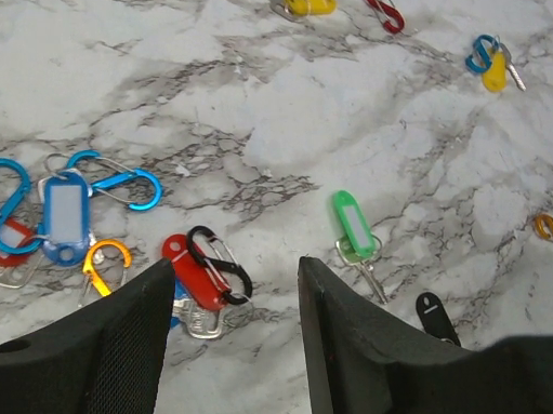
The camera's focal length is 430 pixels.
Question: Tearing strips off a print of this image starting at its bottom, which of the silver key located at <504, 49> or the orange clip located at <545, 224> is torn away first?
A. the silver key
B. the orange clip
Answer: B

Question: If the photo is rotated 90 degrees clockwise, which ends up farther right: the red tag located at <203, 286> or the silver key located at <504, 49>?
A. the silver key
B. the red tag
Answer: A

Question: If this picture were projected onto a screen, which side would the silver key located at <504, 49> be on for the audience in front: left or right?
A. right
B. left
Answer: A

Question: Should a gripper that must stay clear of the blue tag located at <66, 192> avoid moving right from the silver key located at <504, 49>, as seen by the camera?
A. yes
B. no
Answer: B

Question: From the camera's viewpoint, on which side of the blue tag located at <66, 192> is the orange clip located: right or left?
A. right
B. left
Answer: A

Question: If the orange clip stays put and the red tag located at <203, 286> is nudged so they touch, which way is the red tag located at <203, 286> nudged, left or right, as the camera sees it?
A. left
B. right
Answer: B

